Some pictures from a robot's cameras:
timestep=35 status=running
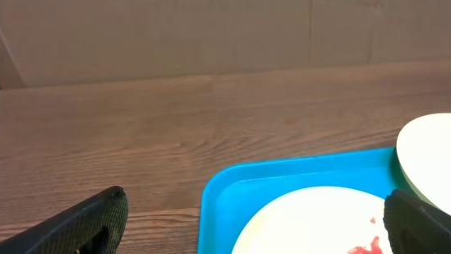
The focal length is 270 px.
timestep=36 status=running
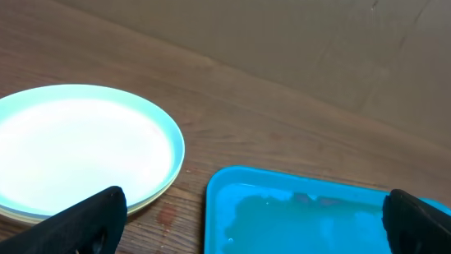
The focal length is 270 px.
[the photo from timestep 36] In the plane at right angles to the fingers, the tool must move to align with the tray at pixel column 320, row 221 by 3.1 inches right and 7.7 inches down.
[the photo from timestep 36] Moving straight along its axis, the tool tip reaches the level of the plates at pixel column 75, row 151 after 6.0 inches.
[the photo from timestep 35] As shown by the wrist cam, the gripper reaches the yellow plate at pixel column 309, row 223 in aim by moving down.
